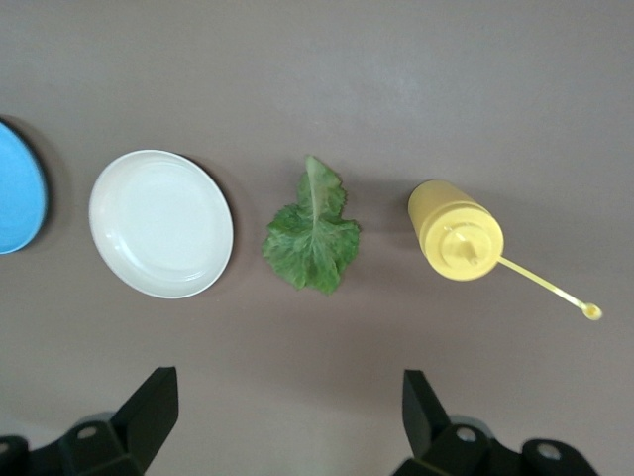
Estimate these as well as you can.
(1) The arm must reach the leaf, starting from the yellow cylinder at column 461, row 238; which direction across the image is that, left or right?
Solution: left
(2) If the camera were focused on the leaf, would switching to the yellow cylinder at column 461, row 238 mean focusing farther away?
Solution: no
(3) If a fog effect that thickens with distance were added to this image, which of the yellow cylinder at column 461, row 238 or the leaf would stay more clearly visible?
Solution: the yellow cylinder
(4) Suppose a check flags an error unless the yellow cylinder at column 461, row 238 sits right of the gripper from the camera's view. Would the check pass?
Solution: yes
